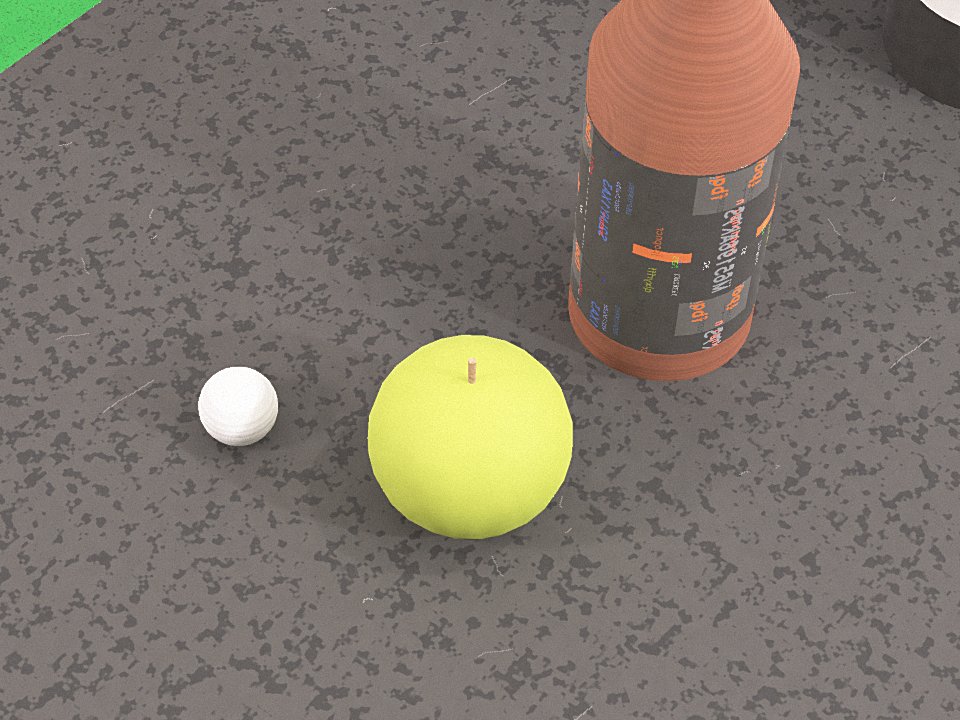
Determine whether the ball located at [238, 406] is located at a distance greater than 10 inches from the camera. Return a boolean.
Answer:
true
Calculate the distance from the spot at [209, 142] to the ball located at [238, 406]. In inches, please.
Answer:
Around 5.6 inches.
The spot at [246, 649] is how far from the camera in inches?
Answer:
Around 26.3 inches.
distance from the spot at [678, 92] to the spot at [491, 419] in inches?
Answer:
~4.5 inches
